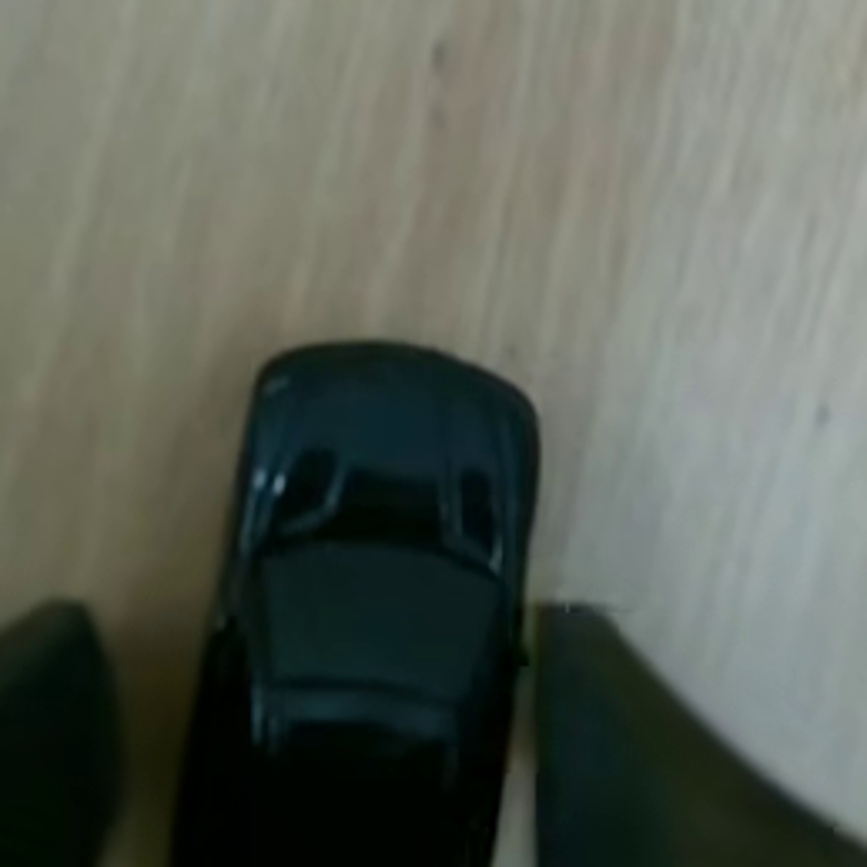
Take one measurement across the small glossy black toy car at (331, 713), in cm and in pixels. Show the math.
Real size: about 2.7 cm
Opposite edges: (198, 691), (505, 742)
Size in pixels = sqrt((505 - 198)^2 + (742 - 691)^2) = 311 px
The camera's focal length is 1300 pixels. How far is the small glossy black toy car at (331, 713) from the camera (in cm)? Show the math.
Distance from the camera = focal length * real size / size in pixels = 1300 * 2.7 / 311 = 11.3 cm
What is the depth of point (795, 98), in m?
0.138
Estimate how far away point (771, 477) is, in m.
0.134
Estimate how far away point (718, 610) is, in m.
0.132
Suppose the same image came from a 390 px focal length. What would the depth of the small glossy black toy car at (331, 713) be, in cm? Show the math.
Distance from the camera = focal length * real size / size in pixels = 390 * 2.7 / 311 = 3.4 cm
